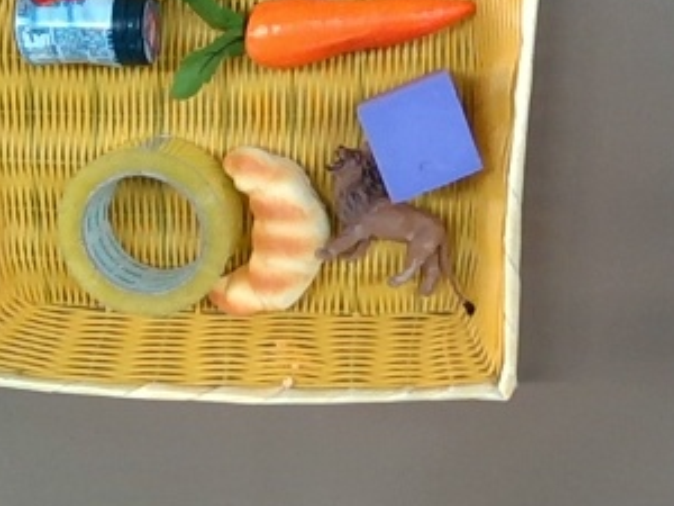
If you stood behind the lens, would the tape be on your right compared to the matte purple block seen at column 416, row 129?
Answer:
no
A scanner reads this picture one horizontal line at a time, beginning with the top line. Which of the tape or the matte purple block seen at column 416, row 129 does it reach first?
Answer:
the matte purple block
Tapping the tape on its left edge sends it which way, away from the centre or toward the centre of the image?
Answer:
toward the centre
